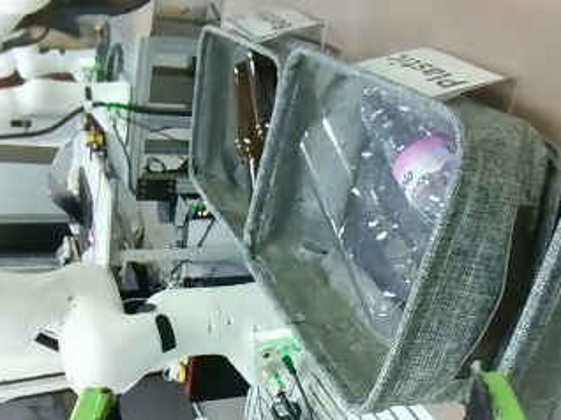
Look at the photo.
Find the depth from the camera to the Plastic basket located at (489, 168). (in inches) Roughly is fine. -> 15
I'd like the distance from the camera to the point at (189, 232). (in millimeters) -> 2713
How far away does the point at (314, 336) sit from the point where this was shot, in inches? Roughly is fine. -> 21
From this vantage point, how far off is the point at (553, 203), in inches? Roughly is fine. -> 16
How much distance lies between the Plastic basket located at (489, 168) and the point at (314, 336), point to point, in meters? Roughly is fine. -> 0.23
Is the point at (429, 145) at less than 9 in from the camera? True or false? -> false
